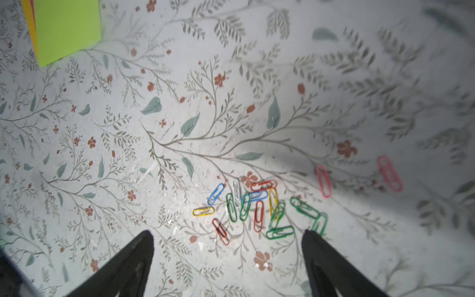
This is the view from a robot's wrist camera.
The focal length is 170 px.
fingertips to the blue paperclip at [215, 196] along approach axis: 7.8 centimeters.
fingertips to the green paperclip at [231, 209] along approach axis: 6.7 centimeters.
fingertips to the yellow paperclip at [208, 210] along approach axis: 7.4 centimeters.
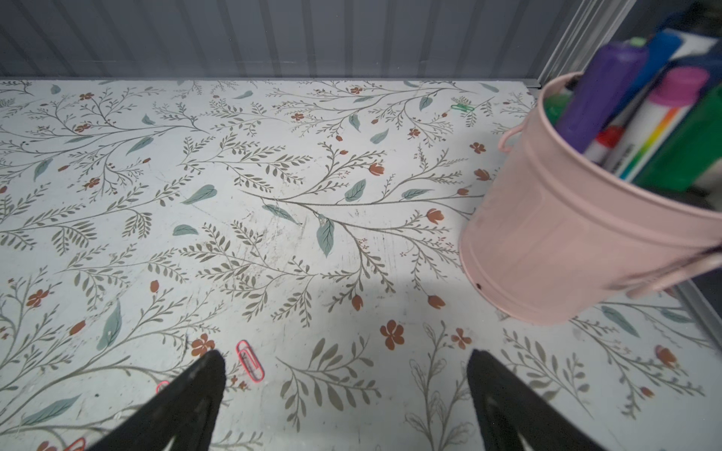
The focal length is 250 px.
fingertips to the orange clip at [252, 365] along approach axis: 4.3 centimeters.
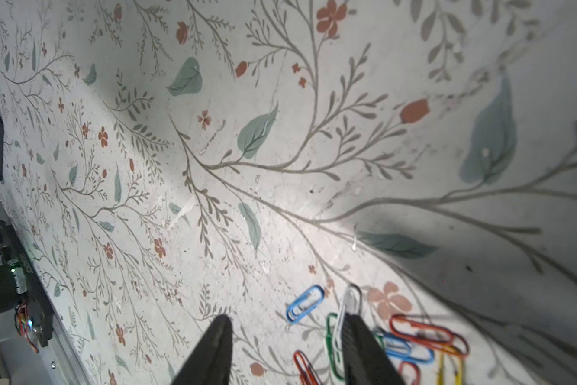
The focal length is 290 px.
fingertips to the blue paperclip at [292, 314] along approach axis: 3.5 centimeters.
